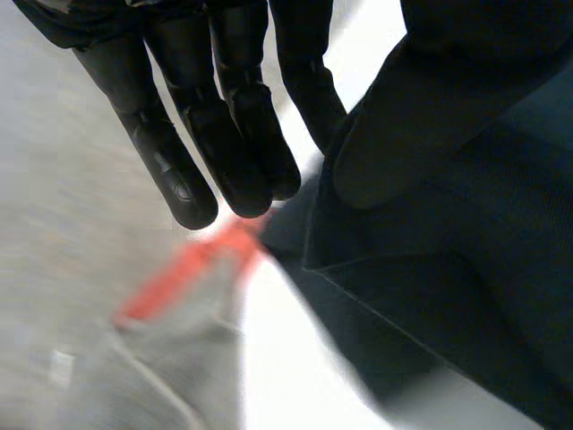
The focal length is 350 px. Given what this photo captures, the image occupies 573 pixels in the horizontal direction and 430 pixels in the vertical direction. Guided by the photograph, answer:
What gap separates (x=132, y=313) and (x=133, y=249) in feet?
0.439

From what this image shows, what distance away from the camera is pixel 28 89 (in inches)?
20.72

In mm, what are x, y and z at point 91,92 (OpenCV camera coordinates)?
(-318, -203, 566)

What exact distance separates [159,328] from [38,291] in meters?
0.285

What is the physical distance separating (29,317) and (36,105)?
335 millimetres

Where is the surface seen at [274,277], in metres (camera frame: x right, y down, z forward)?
(-0.013, 0.061, 0.364)

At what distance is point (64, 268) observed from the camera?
57.5 centimetres

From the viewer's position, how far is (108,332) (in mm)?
476

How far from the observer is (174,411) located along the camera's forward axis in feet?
1.032

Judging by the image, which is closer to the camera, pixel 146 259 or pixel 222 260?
pixel 222 260

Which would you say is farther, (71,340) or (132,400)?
(71,340)

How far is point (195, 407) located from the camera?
1.033 feet

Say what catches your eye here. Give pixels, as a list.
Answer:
- dark garment (466,296)

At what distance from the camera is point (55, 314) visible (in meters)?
0.576

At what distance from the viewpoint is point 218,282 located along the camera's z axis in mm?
395

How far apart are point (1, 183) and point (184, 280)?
1.060 ft

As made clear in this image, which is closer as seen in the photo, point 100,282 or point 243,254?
point 243,254

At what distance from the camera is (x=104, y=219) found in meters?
0.596
